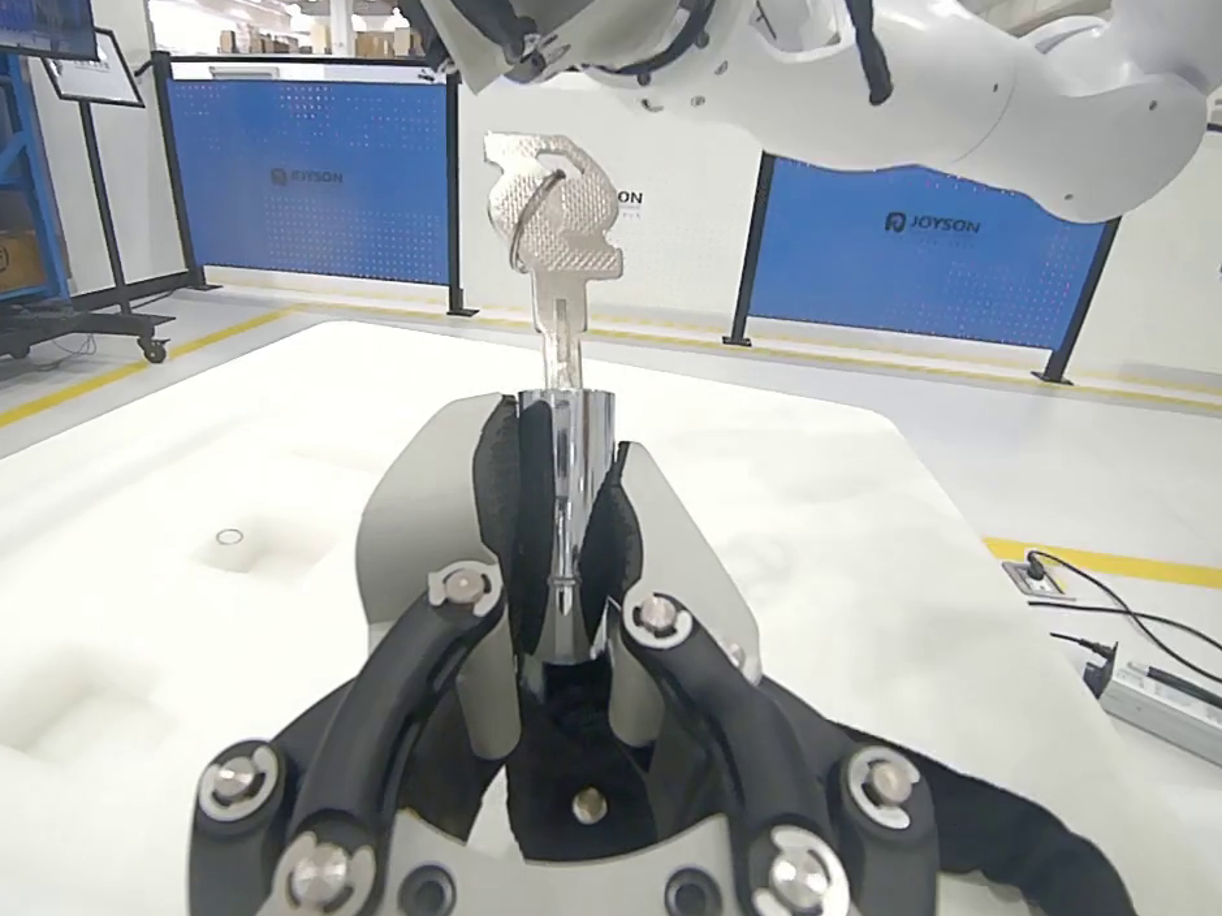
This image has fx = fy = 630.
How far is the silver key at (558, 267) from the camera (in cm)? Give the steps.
Real span ≈ 5.3 cm
Edge pixels: (547, 136), (569, 390)
Span in pixels = √((569 − 547)² + (390 − 136)²) = 255 px
Distance = focal length × real span / span in pixels = 630 × 5.3 / 255 = 13.1 cm
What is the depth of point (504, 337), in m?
2.858
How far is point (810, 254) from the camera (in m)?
2.773
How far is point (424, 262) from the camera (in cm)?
313.6
